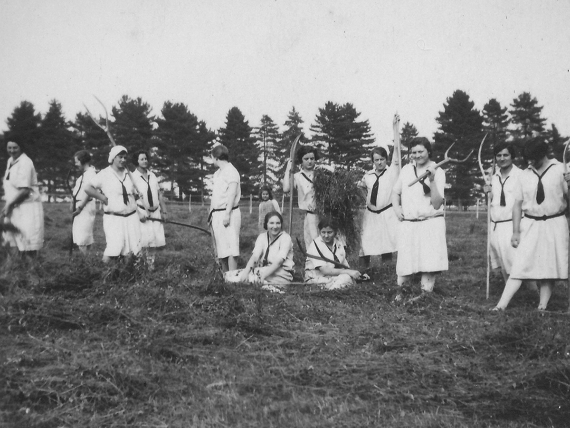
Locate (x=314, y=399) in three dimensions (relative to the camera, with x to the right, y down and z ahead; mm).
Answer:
(192, 1201, 3405)

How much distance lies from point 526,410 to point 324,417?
51.3 inches

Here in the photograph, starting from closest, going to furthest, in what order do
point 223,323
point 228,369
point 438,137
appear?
1. point 228,369
2. point 223,323
3. point 438,137

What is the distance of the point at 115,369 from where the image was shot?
362 centimetres

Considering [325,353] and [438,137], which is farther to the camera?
[438,137]

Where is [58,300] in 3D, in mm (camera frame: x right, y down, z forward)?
(-2230, 852, 5126)

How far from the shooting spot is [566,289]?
7.01m

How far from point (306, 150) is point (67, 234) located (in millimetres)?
5809

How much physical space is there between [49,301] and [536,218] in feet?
16.8

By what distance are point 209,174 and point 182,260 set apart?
10411 millimetres

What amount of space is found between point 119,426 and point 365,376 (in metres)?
1.68

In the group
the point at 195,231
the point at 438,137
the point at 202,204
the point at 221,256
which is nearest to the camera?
the point at 221,256

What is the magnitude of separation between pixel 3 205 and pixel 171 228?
26.2 ft

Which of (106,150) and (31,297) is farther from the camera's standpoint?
(106,150)

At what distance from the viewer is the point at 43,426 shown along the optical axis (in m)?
3.08

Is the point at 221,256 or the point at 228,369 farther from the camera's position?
the point at 221,256

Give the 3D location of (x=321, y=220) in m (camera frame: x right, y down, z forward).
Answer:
(0.52, 0.10, 7.44)

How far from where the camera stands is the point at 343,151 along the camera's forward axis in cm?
1015

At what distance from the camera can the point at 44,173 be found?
270 inches

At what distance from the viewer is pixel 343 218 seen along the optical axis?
790 cm

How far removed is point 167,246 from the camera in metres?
10.8

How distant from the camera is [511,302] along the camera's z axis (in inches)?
248

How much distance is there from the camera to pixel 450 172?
69.7ft
